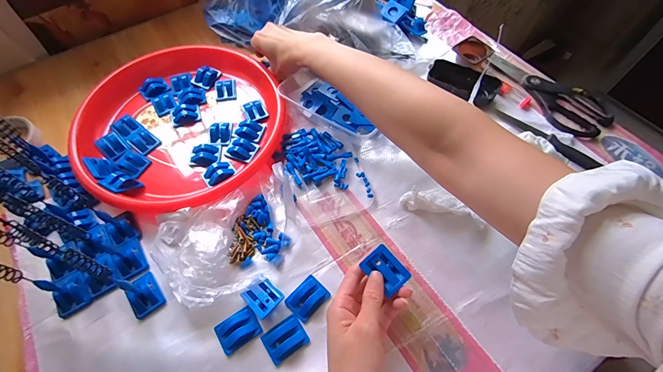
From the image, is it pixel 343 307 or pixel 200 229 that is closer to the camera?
pixel 343 307

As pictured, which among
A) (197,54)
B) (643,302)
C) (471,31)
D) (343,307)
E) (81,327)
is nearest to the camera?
(643,302)

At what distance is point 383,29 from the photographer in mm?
560

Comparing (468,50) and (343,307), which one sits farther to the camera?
(468,50)

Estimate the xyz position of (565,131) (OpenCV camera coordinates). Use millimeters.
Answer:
(352, -82, 492)

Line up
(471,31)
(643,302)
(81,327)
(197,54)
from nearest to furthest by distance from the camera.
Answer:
(643,302), (81,327), (197,54), (471,31)

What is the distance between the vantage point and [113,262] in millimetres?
379

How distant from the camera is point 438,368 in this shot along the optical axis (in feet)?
1.102

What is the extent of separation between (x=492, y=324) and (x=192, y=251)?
0.348 metres

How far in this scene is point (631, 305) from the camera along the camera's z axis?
0.212m

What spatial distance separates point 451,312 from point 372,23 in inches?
18.93

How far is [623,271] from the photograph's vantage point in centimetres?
21.5

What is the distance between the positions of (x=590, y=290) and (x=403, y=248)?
0.636ft

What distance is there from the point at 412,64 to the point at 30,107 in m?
0.632

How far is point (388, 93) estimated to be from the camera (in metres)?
0.341

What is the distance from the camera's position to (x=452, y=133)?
0.991 ft

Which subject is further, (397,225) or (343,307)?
(397,225)

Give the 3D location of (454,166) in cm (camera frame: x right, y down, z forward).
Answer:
(11.6, -1.8, 30.6)

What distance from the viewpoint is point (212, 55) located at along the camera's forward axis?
1.759ft

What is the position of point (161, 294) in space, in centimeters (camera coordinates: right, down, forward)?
(-19.7, 12.6, 36.8)

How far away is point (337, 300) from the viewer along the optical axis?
0.321 meters

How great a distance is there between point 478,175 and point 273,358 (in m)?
0.277

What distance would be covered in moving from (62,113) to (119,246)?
29.0 cm
